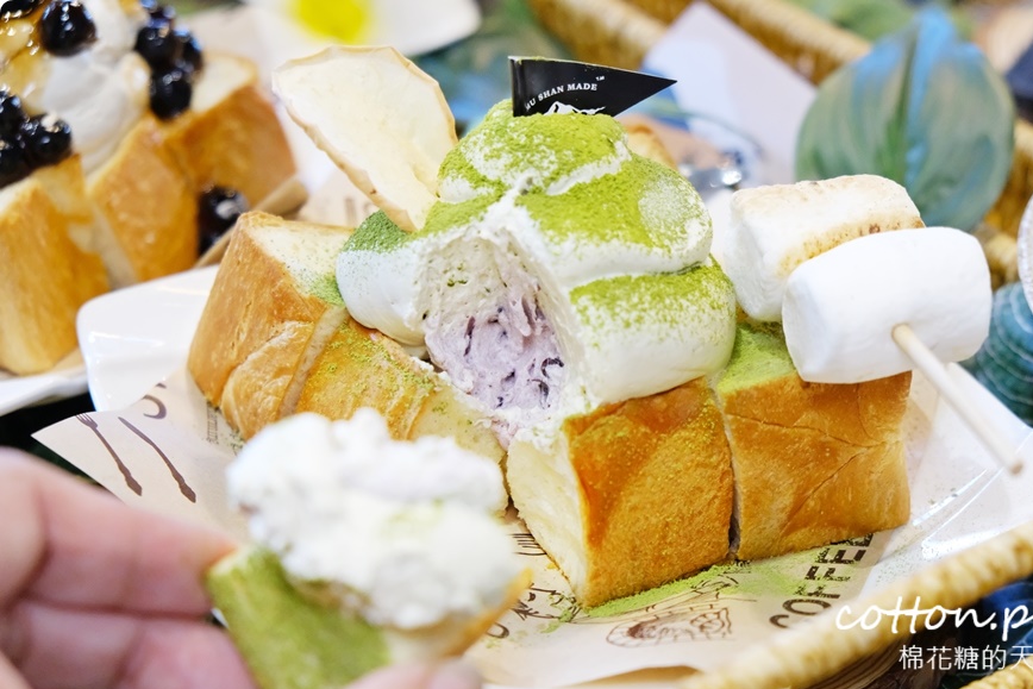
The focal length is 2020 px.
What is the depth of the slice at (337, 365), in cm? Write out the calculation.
Edge pixels: (241, 217), (500, 464)
Real span: about 8.3 cm
Span in the image = sqrt((500 - 241)^2 + (464 - 217)^2) = 358 px
Depth = focal length * real span / span in the image = 2020 * 8.3 / 358 = 46.8 cm
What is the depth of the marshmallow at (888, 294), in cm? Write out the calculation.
Edge pixels: (781, 324), (991, 278)
Real span: about 4.3 cm
Span in the image = sqrt((991 - 781)^2 + (324 - 278)^2) = 215 px
Depth = focal length * real span / span in the image = 2020 * 4.3 / 215 = 40.4 cm
